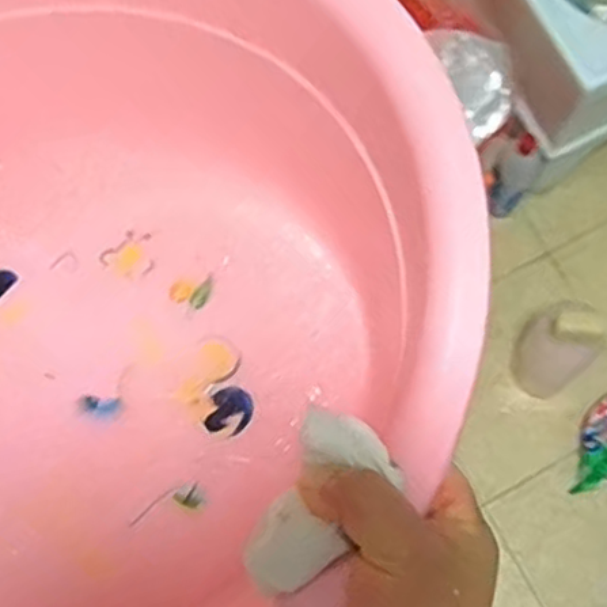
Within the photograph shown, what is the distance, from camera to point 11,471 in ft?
1.82

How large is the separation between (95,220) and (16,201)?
0.05m

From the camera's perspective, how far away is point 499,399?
1.40m

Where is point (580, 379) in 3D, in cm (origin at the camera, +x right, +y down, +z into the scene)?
(46.8, 12.8, 137.6)

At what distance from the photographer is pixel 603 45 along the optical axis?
3.474 ft

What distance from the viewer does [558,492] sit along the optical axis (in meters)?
1.35

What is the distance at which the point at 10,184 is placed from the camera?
59.2 cm

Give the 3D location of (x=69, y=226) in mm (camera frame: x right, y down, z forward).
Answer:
(-156, -49, 606)

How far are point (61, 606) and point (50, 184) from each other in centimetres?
27.5

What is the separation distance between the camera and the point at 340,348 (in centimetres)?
57.8

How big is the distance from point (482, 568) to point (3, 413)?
0.37 m

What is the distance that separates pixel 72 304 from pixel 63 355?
0.04m

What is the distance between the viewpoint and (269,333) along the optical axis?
598mm

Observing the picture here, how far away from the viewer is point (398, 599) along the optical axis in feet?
0.90

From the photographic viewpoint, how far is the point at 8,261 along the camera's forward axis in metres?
0.60

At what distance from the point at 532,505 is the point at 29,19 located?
109.5cm

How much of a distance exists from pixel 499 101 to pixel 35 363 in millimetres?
567

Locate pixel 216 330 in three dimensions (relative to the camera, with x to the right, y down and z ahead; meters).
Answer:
(-0.060, 0.021, 0.607)
